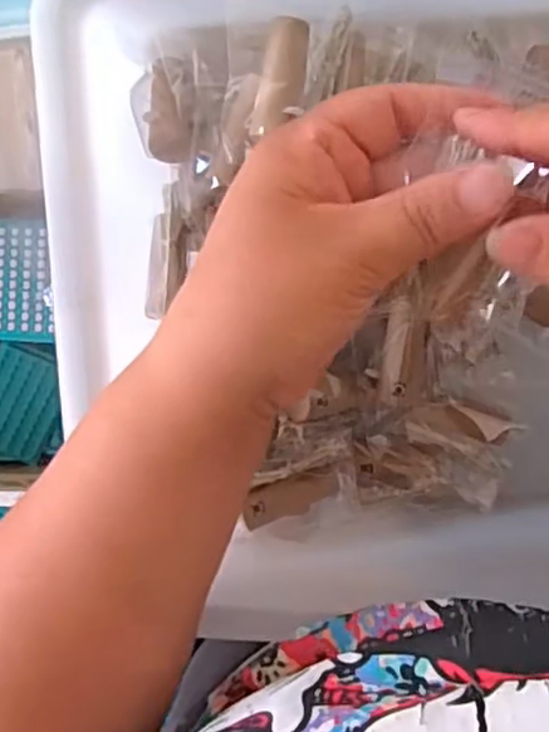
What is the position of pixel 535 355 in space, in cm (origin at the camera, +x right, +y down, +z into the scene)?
(13.2, -0.6, 37.0)

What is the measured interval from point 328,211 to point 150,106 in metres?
0.153

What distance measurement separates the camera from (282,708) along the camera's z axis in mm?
240

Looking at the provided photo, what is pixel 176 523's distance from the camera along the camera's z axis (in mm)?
251

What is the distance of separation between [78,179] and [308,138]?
12.8 cm

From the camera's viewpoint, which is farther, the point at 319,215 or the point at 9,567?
the point at 9,567

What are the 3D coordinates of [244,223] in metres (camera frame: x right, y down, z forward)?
(-0.009, -0.044, 0.227)

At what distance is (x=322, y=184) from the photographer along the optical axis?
8.95 inches

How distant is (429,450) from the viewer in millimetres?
382

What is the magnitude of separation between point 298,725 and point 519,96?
20.5 centimetres

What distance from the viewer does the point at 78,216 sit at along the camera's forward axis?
31.5 cm

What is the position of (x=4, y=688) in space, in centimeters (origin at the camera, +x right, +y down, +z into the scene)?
(-8.7, 10.3, 25.2)

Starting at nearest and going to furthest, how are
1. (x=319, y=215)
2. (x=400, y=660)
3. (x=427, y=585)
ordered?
(x=319, y=215)
(x=400, y=660)
(x=427, y=585)

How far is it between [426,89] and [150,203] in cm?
15.0

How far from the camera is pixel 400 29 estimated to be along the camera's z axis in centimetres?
31.7

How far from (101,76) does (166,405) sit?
0.172m

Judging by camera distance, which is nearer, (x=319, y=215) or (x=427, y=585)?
(x=319, y=215)

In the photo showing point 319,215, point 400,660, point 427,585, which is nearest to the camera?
point 319,215

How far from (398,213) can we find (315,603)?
0.181 meters

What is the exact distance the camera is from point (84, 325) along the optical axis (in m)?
0.319

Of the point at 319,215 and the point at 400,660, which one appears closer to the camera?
the point at 319,215

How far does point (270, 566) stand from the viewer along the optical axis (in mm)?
347

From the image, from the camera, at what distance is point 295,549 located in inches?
14.23
